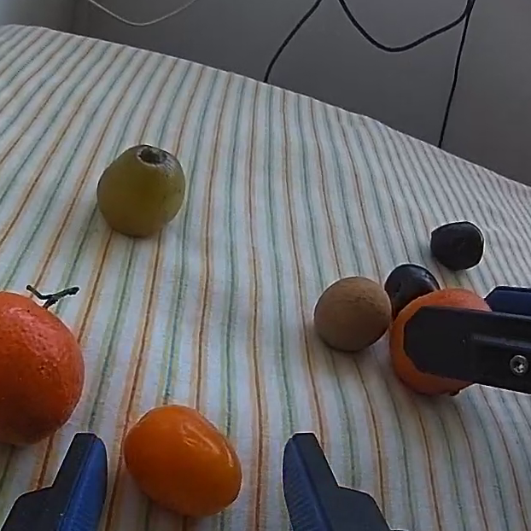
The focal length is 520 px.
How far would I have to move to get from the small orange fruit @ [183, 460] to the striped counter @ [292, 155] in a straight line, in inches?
7.8 inches
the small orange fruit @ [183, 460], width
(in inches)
1.2 inches
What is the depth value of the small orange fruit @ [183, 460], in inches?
4.5 inches
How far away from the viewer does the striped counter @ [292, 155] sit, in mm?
266 millimetres
